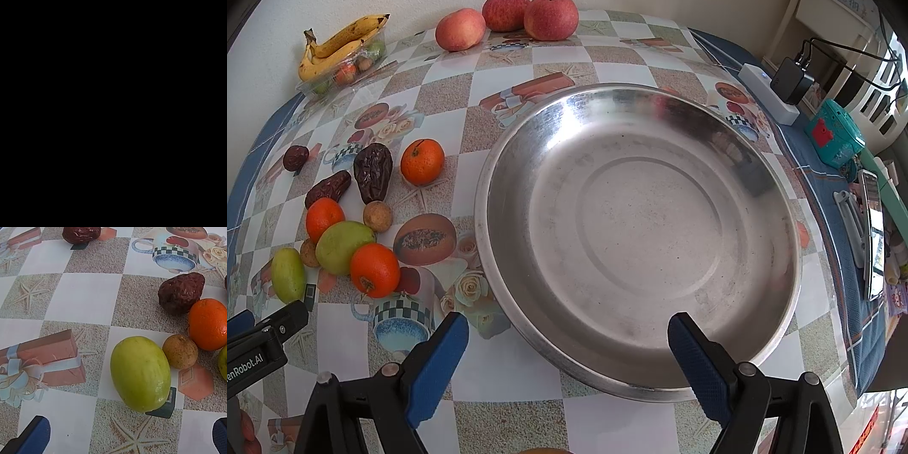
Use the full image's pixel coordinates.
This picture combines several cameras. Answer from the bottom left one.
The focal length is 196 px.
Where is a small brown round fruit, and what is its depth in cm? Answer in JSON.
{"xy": [179, 350], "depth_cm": 13.3}
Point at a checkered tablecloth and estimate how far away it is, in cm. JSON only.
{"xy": [94, 288], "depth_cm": 17.9}
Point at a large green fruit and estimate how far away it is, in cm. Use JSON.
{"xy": [140, 374], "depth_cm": 11.3}
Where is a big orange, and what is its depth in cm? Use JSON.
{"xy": [210, 324], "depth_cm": 12.6}
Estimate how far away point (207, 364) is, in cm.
15.0
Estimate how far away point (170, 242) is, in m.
0.195
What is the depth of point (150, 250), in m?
0.192
